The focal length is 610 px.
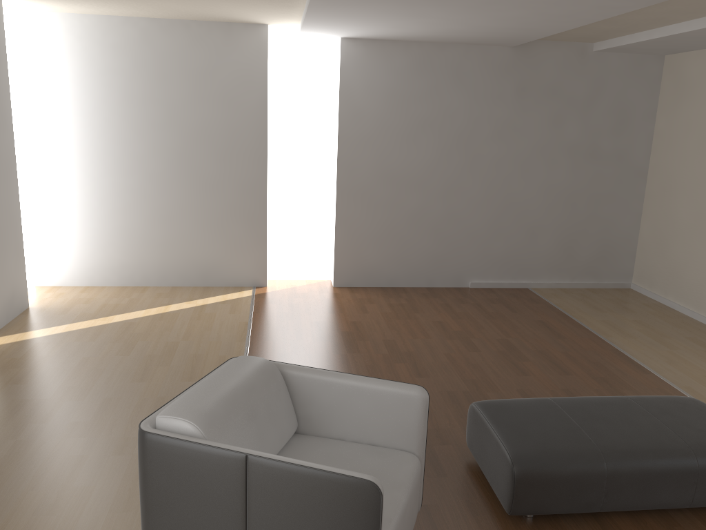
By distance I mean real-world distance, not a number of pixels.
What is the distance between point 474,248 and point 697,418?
12.1ft

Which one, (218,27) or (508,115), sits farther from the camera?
(508,115)

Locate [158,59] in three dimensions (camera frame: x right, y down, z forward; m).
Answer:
(-1.84, -1.95, 5.78)

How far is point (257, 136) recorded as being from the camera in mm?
6059

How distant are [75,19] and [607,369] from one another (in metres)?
5.48

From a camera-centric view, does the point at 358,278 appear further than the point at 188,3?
Yes

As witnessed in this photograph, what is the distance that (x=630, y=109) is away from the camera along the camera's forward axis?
21.2ft

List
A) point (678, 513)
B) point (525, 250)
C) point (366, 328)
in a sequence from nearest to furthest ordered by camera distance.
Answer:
point (678, 513) → point (366, 328) → point (525, 250)

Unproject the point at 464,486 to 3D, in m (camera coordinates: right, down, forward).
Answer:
(0.55, 1.09, 3.00)

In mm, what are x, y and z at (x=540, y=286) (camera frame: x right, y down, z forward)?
(2077, 241, 6783)

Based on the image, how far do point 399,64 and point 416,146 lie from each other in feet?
2.70

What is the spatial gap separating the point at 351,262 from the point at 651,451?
4060 mm

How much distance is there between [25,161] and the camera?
585 centimetres

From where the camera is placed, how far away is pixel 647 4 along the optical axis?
12.7ft

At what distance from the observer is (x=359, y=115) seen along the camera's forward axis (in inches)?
241

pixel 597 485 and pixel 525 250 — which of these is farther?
pixel 525 250

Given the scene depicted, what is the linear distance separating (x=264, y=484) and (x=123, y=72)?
4921 mm

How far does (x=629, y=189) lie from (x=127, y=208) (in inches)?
209

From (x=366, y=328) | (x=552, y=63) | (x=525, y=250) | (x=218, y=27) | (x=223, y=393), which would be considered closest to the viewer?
(x=223, y=393)

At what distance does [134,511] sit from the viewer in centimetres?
273

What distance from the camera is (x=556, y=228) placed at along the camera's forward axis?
667cm

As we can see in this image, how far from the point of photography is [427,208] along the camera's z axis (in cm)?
644

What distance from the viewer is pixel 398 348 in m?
4.80
